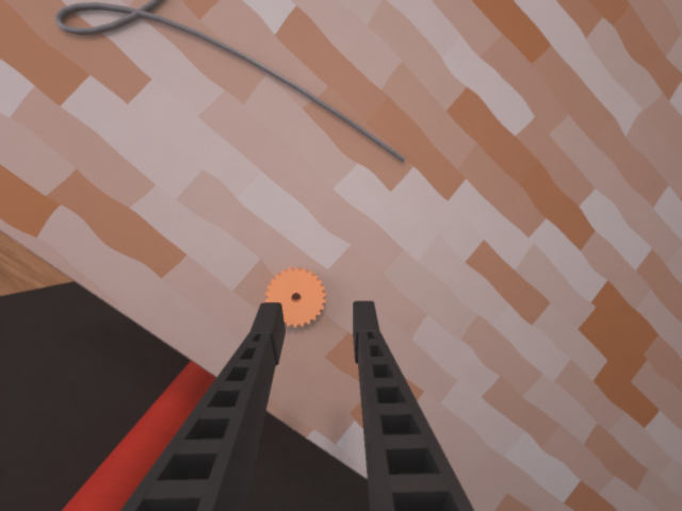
1. Between the gear at pixel column 302, row 286 and the spot at pixel column 676, row 293, how far is it?
A) 26 cm
B) 44 cm
B
2. Depth reading at the spot at pixel column 676, row 293?
A) 32 cm
B) 7 cm
C) 3 cm
D) 15 cm
A
3. From this vantage point, how far off is the spot at pixel column 561, row 86?
A) 27 cm
B) 18 cm
A
4. What is the distance between the camera and the gear at pixel column 302, row 286?
A) 24 cm
B) 15 cm
A
5. Distance of the spot at pixel column 373, row 236 from the lens?
A) 26 cm
B) 12 cm
A
